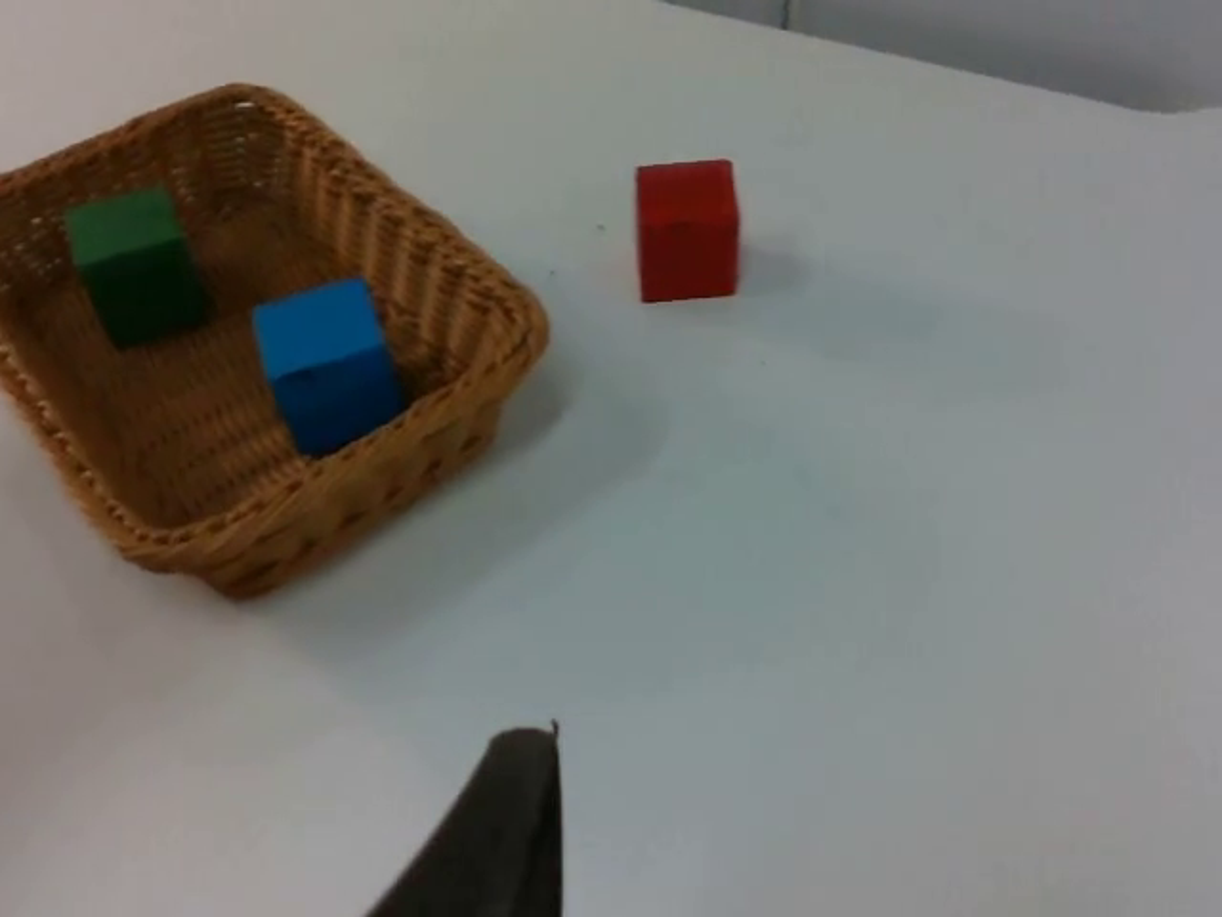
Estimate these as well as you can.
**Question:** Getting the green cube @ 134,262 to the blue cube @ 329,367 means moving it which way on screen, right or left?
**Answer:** right

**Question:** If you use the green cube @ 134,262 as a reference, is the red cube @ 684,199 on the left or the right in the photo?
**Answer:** right

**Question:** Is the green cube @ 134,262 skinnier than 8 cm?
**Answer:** yes

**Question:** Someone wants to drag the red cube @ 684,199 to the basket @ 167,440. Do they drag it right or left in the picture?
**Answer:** left

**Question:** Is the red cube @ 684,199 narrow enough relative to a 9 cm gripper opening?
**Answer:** yes

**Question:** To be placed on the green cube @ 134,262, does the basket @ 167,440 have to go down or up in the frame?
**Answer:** up

